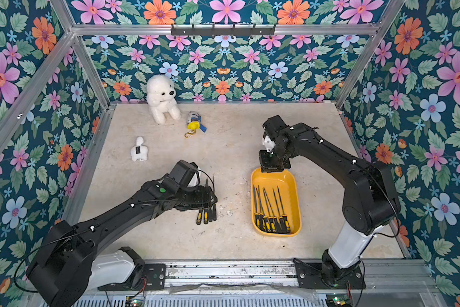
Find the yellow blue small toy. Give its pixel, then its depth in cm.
(193, 121), 109.6 cm
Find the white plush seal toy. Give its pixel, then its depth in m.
(161, 92), 1.031 m
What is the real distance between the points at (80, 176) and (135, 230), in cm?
37.2
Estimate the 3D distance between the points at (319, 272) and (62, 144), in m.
1.001
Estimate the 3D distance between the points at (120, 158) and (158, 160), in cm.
16.1
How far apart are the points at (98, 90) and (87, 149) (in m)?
0.286
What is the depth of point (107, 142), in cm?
108.4
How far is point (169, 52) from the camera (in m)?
1.053
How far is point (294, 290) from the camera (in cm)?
72.1
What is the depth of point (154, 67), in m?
1.109
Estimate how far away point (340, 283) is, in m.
0.686
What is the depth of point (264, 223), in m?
0.843
